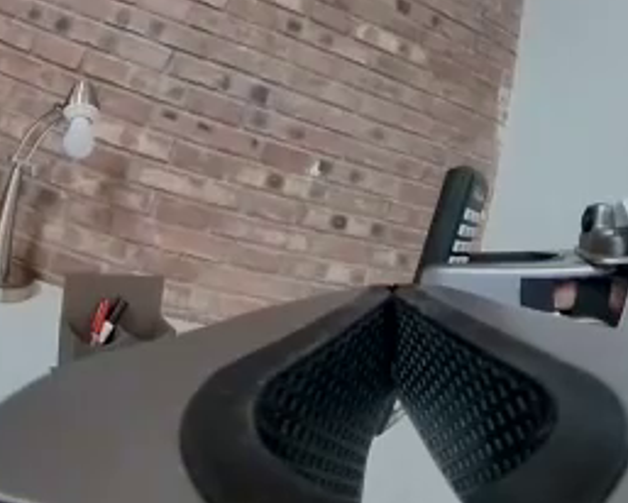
I'd like to know which is nearer the camera: point column 460, row 145 or point column 377, row 311.
Point column 377, row 311

Roughly how far is point column 333, row 321 from point column 360, row 179 in the actual scene?
80.1cm

does point column 387, row 10 sit closer to the lens than point column 524, row 169 does
Yes or no?
Yes

Need depth of point column 333, row 321 from the camera.
10.2cm

Estimate the camera's range to point column 360, row 179.
87.4cm

Is point column 526, row 130 nearer than 170cm to the camera or not? Yes or no?
Yes

